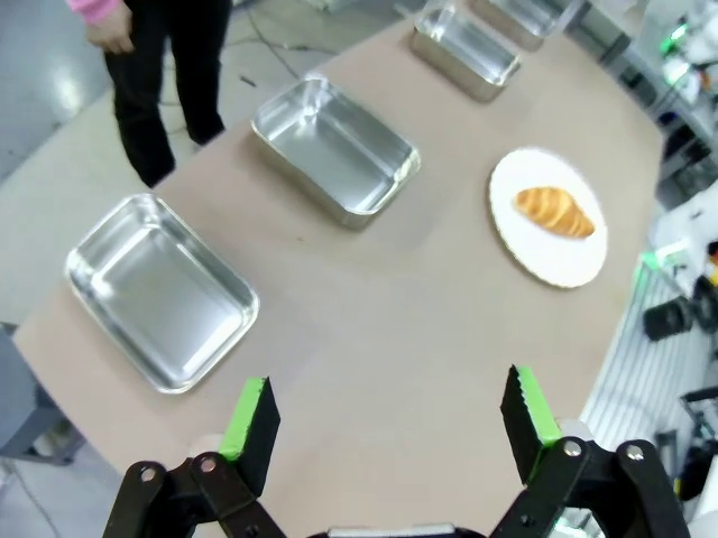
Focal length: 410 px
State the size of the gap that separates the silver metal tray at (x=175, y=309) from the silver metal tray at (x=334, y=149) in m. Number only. 0.120
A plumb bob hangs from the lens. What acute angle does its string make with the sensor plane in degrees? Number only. 66
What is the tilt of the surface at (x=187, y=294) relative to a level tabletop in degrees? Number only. 1
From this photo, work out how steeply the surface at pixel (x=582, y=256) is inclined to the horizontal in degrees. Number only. 9
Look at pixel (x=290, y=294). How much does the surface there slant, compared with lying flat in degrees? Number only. 0
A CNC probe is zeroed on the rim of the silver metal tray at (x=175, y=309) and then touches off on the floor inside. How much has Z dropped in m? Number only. 0.049
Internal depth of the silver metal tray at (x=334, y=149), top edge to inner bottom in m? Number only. 0.051
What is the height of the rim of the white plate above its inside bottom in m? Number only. 0.011
